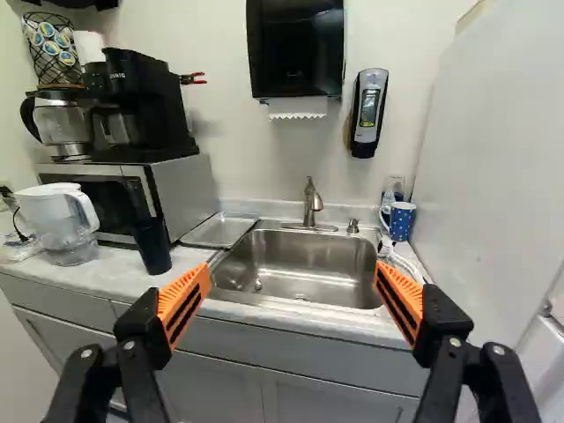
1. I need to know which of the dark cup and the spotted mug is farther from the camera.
Looks like the spotted mug.
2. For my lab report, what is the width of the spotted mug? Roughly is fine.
About 0.13 m across.
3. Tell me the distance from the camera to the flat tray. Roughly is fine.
Estimated at 0.94 m.
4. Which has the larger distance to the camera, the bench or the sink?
Farther: the sink
